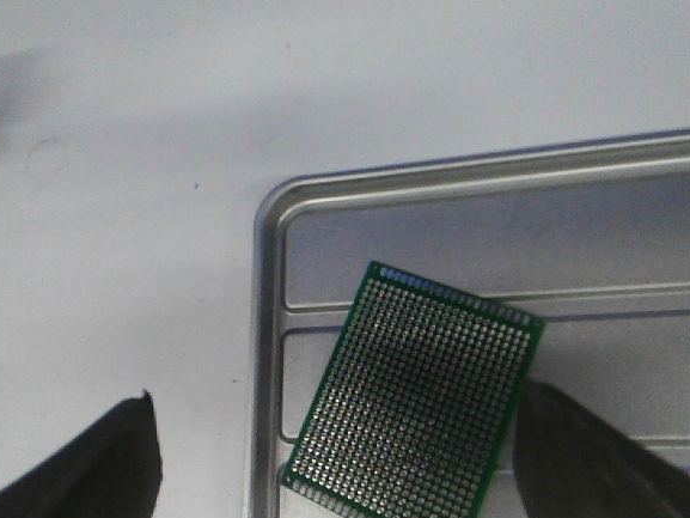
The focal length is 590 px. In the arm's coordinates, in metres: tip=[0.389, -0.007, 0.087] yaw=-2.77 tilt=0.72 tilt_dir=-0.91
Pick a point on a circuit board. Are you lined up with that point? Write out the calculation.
Circuit board: pixel (415, 413)
Going straight down, the gripper lands at: (399, 448)
Gap right in the image ~ 0.006 m
Gap up in the image ~ 0.010 m
Image right, in the arm's axes = (cos(yaw), sin(yaw)) = (cos(-2.77), sin(-2.77)) = (-0.932, -0.363)
Image up, in the arm's axes = (-sin(yaw), cos(yaw)) = (0.363, -0.932)
Move = gap right * image right + gap up * image up = 0.006 * (-0.932, -0.363) + 0.010 * (0.363, -0.932) = (-0.002, -0.011) m
Goal = tip + move = (0.389, -0.007) + (-0.002, -0.011) = (0.387, -0.018) m
Distance to move = sqrt((-0.002)**2 + (-0.011)**2) = 0.011 m
Lined up (within 0.02 m)? 0.011 < 0.02, so yes
